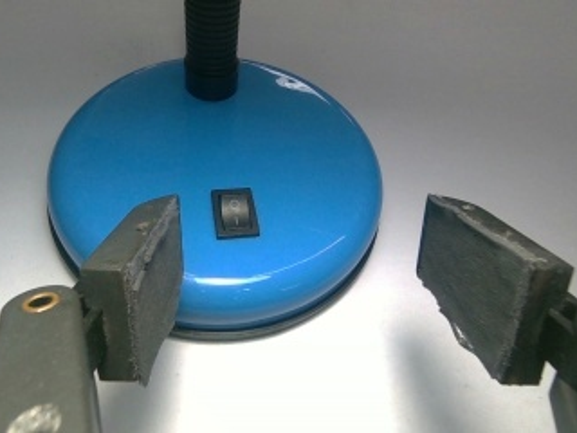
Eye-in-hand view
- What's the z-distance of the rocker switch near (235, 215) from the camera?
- ~0.138 m.
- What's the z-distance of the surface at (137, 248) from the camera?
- ~0.070 m.
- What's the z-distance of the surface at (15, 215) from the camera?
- ~0.151 m.
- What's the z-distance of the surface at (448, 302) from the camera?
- ~0.094 m.
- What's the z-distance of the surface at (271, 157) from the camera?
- ~0.159 m.
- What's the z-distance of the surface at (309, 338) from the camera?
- ~0.143 m.
